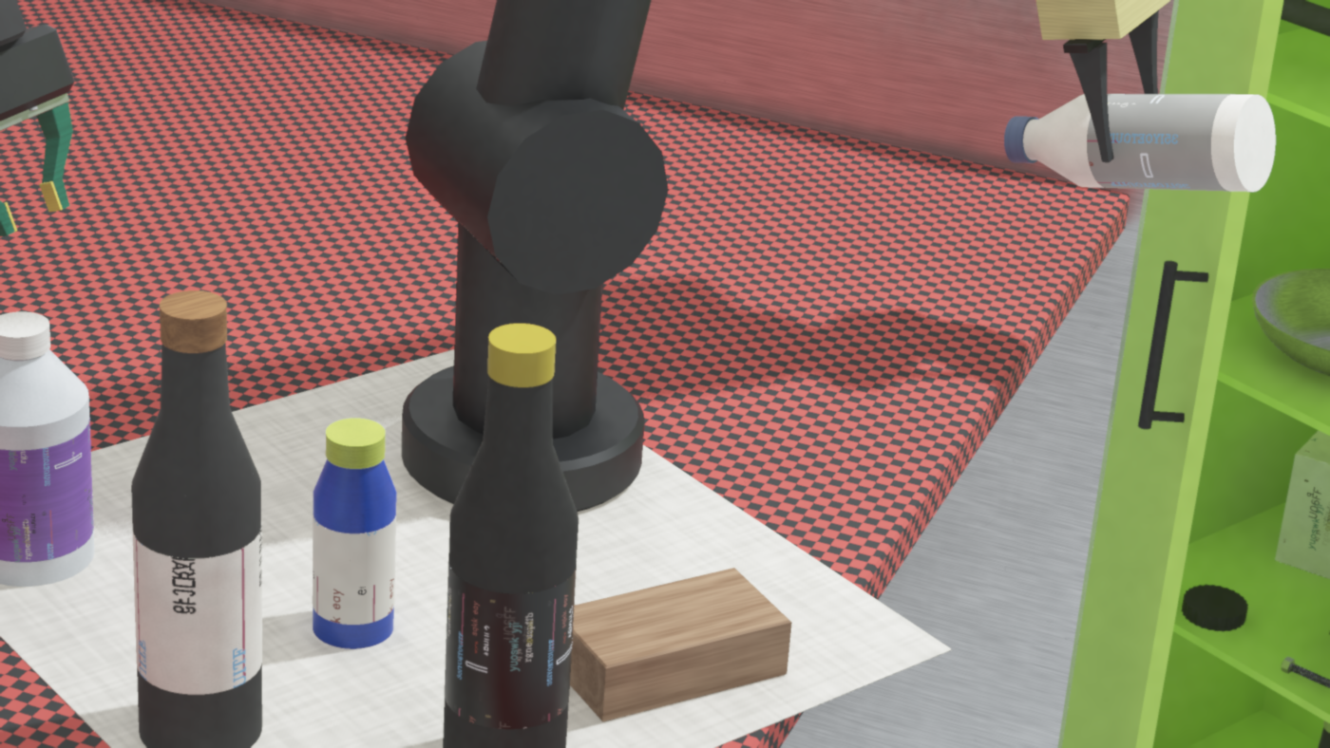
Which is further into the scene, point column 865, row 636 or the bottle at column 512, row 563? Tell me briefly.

Point column 865, row 636 is the more distant one.

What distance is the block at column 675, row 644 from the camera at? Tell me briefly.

Roughly 1.36 m.

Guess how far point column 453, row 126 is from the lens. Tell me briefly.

It's roughly 1.47 m from the lens.

